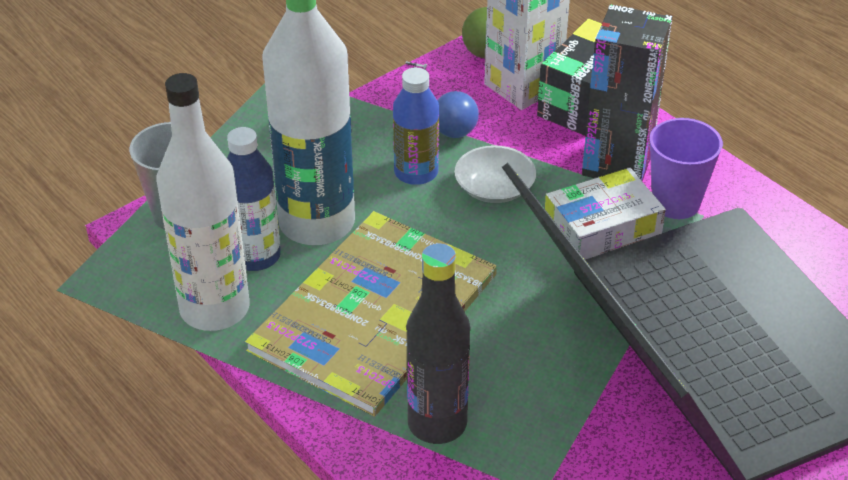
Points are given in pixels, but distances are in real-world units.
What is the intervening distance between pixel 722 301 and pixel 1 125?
181.0 centimetres

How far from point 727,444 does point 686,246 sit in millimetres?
278

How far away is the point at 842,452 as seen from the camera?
1.389m

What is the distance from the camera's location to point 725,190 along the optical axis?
1.667 m

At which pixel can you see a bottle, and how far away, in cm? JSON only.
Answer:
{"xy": [416, 129], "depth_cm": 161.6}

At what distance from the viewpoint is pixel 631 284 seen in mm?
1536

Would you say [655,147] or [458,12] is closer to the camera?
[655,147]

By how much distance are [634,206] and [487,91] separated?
311 millimetres

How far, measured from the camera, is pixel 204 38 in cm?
307.8

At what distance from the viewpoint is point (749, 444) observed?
137.9cm

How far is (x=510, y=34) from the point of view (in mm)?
1721

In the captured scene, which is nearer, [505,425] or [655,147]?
[505,425]

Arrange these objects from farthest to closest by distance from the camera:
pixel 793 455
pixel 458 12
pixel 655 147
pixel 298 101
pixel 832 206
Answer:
pixel 458 12, pixel 832 206, pixel 655 147, pixel 298 101, pixel 793 455

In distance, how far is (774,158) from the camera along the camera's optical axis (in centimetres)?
278.6

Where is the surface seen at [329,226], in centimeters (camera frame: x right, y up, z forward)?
(-10.6, 1.5, 158.5)

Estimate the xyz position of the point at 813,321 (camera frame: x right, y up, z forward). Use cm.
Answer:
(41.2, -8.6, 149.8)

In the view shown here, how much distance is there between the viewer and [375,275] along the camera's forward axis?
1.544m

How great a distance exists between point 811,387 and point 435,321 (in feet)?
1.360
